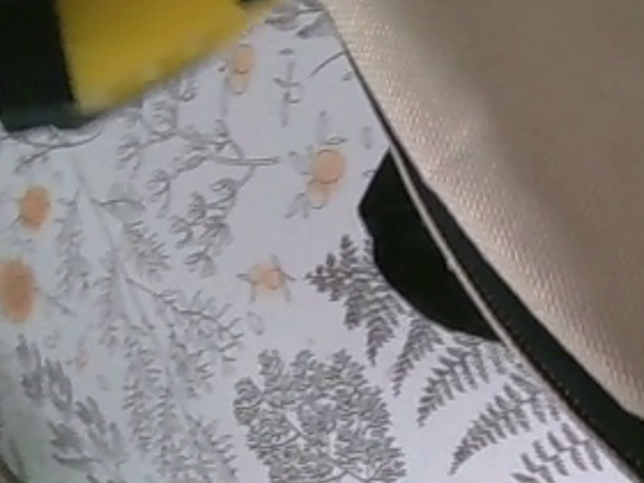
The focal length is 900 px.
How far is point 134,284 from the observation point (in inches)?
14.34

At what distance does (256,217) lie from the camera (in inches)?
12.69

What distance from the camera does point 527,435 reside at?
9.68 inches

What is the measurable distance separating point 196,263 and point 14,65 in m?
0.16

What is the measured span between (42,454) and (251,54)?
198 millimetres

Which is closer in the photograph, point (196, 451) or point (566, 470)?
point (566, 470)

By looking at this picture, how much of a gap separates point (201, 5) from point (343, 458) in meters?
0.15

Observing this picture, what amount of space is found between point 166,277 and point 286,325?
6.5 cm

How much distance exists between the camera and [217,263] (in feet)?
1.10

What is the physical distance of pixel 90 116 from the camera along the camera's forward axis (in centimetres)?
20.1

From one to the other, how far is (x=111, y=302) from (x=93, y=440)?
0.06m

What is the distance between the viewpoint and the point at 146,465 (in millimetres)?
353

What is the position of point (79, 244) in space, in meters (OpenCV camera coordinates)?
(-0.100, 0.002, 0.390)

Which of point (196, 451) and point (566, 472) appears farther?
point (196, 451)

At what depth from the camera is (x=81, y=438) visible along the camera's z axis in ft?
1.25

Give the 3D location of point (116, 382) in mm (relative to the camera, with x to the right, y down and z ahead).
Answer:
(-82, 57, 368)

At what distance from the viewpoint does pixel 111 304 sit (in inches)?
14.70

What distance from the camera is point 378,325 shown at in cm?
28.4

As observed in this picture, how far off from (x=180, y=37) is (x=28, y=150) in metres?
0.25

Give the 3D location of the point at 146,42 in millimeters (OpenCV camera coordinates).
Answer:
(-35, -40, 192)
